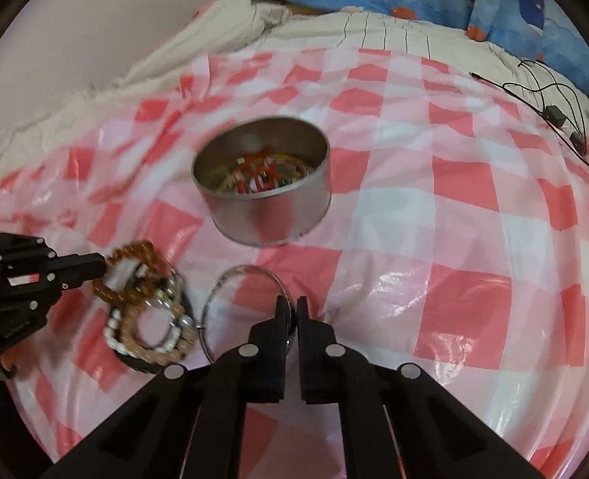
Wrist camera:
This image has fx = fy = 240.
1. Between the spot at pixel (119, 94) and the spot at pixel (357, 176), which is further from where the shot was taken?
The spot at pixel (119, 94).
2. Which is the more distant of the spot at pixel (257, 302) and the spot at pixel (331, 121)?
The spot at pixel (331, 121).
3. Tell me how far into the scene the spot at pixel (350, 158) sits, measured from the camera. I need it in inches.
8 in.
4. What's the depth to the spot at pixel (469, 185), in inches?
6 in.
5. Let me know the depth of the spot at pixel (328, 450). I need it in inches.
3 in.
